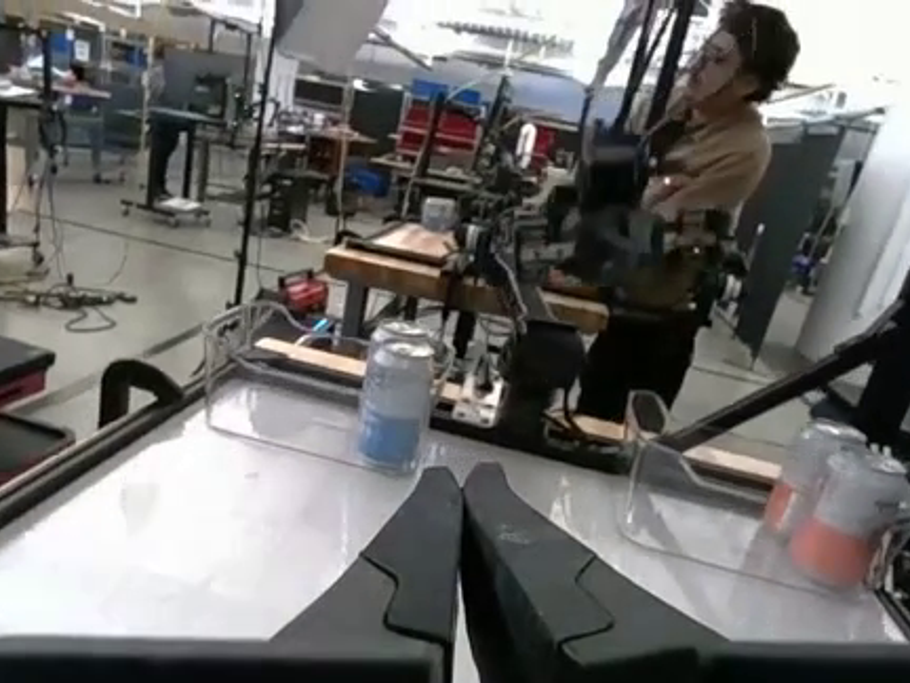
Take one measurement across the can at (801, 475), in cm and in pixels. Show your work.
True size ≈ 12.7 cm
Endpoints: (763, 522), (844, 425)
Size in pixels = √((844 - 763)² + (522 - 425)²) = 126 px
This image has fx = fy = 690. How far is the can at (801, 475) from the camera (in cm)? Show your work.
Depth = focal length · true size / size in pixels = 690 · 12.7 / 126 = 69.5 cm
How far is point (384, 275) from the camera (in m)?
1.783
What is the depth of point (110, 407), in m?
0.752
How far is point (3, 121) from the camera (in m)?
3.477
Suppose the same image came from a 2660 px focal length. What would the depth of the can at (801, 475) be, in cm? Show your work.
Depth = focal length · true size / size in pixels = 2660 · 12.7 / 126 = 268.1 cm
